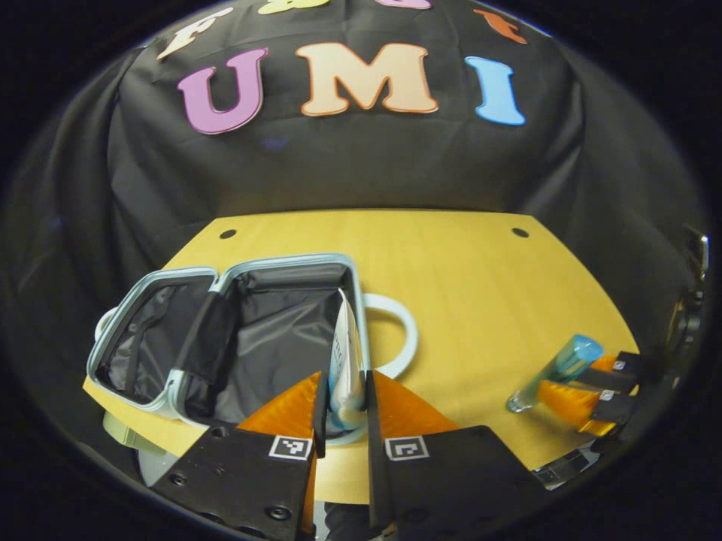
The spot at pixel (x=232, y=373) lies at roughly 26.6 cm from the camera.
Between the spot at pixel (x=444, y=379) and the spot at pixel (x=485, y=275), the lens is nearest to the spot at pixel (x=444, y=379).
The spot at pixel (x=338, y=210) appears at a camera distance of 68.2 cm.
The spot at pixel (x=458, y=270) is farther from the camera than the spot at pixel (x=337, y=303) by 7.8 cm.
